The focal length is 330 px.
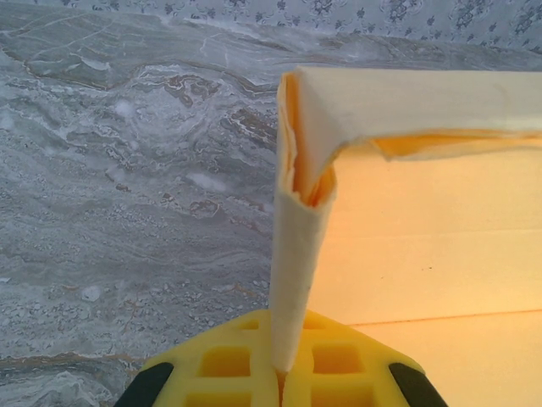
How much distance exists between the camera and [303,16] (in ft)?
1.489

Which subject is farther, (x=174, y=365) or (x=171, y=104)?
(x=171, y=104)

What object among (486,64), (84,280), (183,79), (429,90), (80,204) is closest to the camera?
(429,90)

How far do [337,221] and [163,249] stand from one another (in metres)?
0.170

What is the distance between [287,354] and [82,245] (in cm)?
20.7

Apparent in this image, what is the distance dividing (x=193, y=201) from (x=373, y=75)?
0.210m

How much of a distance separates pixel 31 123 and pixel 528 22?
2.271ft

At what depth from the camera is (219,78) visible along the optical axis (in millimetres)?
349

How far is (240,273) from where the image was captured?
0.763 feet

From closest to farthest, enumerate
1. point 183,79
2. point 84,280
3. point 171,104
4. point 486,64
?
1. point 84,280
2. point 171,104
3. point 183,79
4. point 486,64

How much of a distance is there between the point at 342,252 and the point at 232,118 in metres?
0.246

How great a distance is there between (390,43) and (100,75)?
14.72 inches

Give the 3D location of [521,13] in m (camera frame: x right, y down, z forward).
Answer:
(0.382, -0.294, 0.511)

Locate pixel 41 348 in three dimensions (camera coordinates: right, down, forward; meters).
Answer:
(-0.132, 0.082, 0.185)

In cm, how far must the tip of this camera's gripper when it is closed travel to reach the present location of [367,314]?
4.1

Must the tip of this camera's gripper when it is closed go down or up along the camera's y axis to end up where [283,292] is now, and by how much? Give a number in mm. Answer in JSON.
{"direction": "up", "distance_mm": 21}

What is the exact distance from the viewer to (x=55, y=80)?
0.999ft

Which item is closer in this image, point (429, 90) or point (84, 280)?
point (429, 90)

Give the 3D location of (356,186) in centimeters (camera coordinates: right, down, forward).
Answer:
(2.1, -0.5, 8.6)

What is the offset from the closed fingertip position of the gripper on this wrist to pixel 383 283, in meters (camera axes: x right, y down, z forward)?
(0.035, -0.008, 0.018)

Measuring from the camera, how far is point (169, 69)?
1.127ft

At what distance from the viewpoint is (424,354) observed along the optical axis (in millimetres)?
128

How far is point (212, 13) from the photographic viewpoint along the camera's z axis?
420mm

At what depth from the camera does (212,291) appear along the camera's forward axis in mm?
222

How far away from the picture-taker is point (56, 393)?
17.6 cm

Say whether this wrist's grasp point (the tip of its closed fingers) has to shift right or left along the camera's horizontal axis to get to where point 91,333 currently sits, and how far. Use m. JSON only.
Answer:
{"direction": "left", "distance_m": 0.110}

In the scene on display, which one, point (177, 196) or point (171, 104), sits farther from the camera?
point (171, 104)
